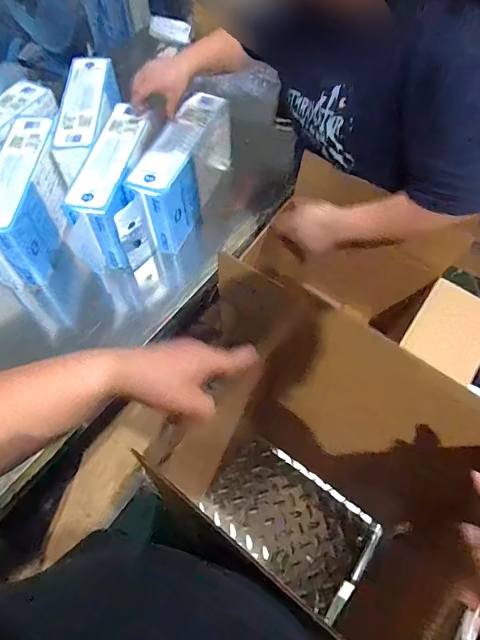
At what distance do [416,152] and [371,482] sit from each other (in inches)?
26.72

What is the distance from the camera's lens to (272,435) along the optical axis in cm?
100.1

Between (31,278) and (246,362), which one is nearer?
(246,362)

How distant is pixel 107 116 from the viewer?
90.1cm

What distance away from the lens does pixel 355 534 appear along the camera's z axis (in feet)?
3.000

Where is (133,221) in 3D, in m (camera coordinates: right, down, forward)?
(-0.196, -0.181, 0.788)

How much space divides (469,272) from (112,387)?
171.5cm

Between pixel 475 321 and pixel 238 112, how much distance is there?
2.686 ft

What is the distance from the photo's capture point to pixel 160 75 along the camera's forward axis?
0.848 meters

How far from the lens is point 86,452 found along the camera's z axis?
1219 millimetres

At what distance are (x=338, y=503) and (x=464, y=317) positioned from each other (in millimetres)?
476

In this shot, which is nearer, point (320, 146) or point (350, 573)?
point (320, 146)

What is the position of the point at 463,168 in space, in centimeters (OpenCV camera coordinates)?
(32.5, -22.0, 62.6)

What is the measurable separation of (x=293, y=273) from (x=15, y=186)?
2.168 feet

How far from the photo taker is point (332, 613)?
2.769ft

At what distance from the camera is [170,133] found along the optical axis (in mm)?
841

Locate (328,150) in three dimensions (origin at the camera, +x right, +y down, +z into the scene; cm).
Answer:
(15.2, -29.0, 73.7)

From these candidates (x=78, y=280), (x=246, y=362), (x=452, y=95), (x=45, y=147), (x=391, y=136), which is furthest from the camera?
(x=78, y=280)

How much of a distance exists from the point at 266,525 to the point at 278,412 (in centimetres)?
24.4

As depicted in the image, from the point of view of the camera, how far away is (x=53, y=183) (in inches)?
33.63

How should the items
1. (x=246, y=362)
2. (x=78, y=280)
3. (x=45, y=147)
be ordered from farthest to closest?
(x=78, y=280)
(x=45, y=147)
(x=246, y=362)

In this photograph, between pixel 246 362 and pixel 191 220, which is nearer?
pixel 246 362

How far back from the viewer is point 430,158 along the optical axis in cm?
64.3
